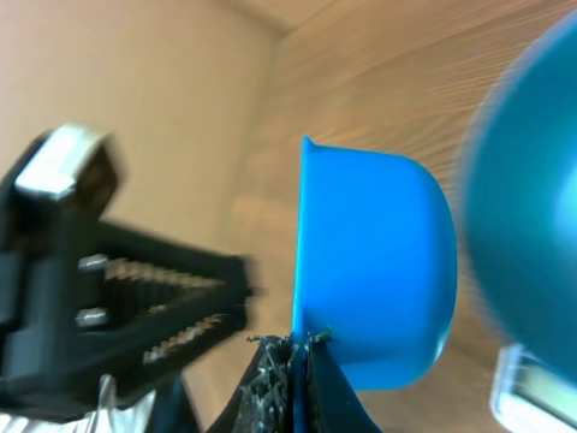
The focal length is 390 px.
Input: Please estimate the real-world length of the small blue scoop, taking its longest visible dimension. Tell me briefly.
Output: Along its longest axis, the small blue scoop measures 6.4 centimeters.
